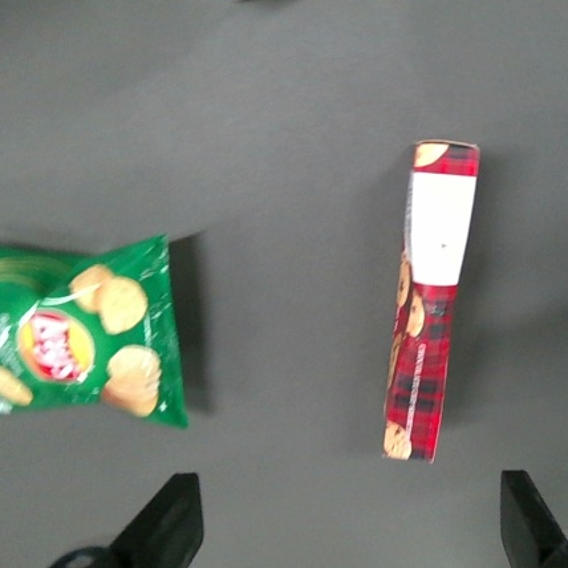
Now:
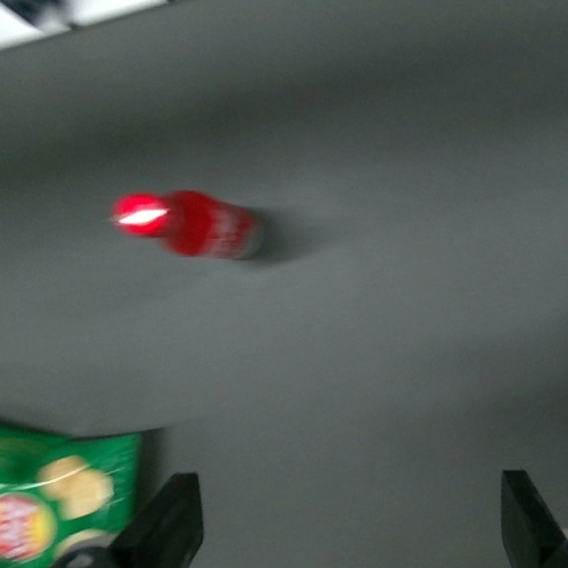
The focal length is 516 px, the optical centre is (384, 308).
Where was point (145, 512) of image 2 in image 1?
on the gripper
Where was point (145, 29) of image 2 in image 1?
out of view
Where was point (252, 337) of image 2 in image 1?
[283, 104]
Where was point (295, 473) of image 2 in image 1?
[354, 266]
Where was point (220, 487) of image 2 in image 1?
[272, 293]
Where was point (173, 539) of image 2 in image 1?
on the gripper
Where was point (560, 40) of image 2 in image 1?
out of view
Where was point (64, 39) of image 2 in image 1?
out of view
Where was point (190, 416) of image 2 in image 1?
[224, 212]
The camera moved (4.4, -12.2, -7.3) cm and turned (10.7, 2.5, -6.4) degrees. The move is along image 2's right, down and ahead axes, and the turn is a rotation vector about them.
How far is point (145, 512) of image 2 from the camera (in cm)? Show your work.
In image 1: it moves with the camera, so can't triangulate
Estimated depth ≈ 12.3 cm
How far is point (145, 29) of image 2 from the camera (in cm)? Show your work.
In image 1: out of view, so can't triangulate
Estimated depth ≈ 48.1 cm
